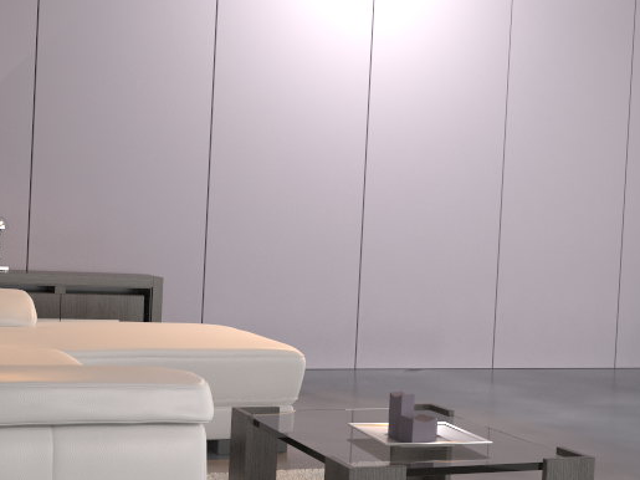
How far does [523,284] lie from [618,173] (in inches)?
42.4

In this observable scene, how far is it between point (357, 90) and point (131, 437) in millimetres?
4966

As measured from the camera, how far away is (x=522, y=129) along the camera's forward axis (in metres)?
7.29

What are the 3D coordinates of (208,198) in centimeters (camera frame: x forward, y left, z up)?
(650, 65, 24)

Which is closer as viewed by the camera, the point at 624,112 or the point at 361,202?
the point at 361,202

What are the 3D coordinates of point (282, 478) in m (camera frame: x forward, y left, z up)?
(3.63, 0.12, -0.79)

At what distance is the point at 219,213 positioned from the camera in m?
6.52

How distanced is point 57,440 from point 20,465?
0.08 m

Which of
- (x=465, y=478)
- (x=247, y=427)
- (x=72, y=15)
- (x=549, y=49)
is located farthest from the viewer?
(x=549, y=49)

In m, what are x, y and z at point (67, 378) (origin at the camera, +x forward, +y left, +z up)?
(2.05, 0.46, -0.26)

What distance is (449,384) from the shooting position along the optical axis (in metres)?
6.33

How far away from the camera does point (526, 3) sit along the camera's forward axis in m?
7.28

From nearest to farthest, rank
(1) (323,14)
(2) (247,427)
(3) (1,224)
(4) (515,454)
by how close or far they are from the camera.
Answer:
(4) (515,454)
(2) (247,427)
(3) (1,224)
(1) (323,14)

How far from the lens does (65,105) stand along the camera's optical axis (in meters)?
6.17

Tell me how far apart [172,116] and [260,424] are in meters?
3.50

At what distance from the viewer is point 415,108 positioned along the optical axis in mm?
6986

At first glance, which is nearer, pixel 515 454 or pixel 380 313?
pixel 515 454

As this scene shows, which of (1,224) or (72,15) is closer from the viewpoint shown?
(1,224)

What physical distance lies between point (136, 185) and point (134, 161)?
14 cm

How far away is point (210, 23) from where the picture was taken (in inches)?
255

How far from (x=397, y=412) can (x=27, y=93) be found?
3796 millimetres

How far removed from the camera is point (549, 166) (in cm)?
738

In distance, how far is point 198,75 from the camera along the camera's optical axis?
6454 millimetres
